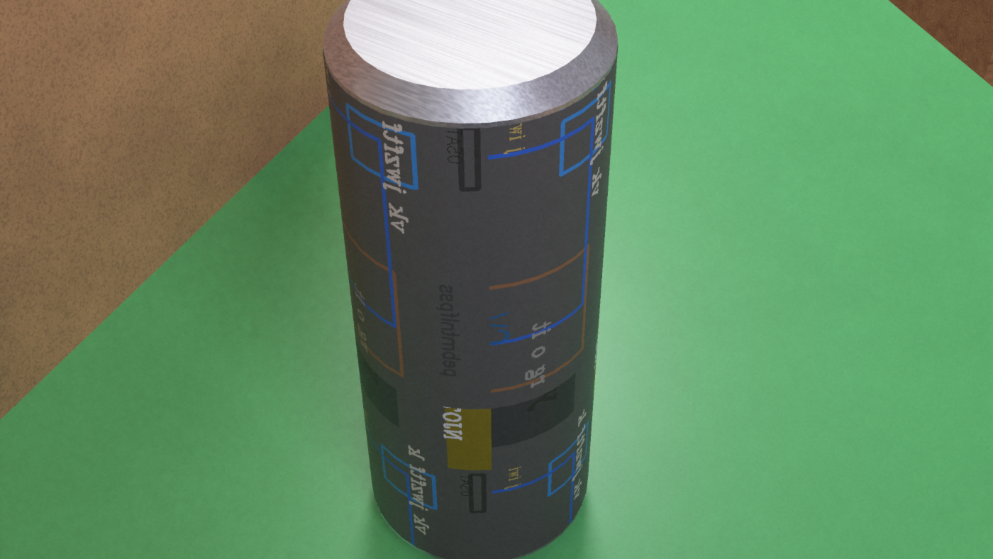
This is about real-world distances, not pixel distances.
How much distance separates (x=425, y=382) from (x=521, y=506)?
4.5cm

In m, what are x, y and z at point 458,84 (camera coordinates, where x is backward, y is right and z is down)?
(-0.215, -0.006, -0.032)

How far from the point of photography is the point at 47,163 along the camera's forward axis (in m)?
0.324

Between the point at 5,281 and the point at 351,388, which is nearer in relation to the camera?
the point at 5,281

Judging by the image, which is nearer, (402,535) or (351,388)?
(402,535)

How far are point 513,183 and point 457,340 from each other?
39 millimetres

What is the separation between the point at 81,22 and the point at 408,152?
138mm

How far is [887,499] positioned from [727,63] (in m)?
0.191

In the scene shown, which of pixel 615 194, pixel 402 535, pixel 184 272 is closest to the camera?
pixel 402 535

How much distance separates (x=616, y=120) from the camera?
433mm

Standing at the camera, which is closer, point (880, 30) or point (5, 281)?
point (5, 281)

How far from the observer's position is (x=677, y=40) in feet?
1.537

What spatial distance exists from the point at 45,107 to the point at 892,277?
237 mm

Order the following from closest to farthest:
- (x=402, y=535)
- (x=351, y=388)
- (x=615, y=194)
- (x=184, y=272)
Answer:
(x=402, y=535) → (x=351, y=388) → (x=184, y=272) → (x=615, y=194)

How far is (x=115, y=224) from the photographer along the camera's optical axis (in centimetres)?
35.6

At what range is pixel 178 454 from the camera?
330 millimetres

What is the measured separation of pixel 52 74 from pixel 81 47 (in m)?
0.011

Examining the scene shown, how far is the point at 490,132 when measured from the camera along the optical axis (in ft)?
0.707

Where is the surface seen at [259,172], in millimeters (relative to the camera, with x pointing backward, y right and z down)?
(-414, -76, -34)

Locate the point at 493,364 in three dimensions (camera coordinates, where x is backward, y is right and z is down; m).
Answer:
(-0.254, -0.001, 0.017)

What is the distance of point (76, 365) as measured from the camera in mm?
352

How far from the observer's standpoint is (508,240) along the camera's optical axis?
23.3cm

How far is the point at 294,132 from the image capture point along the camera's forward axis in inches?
16.77
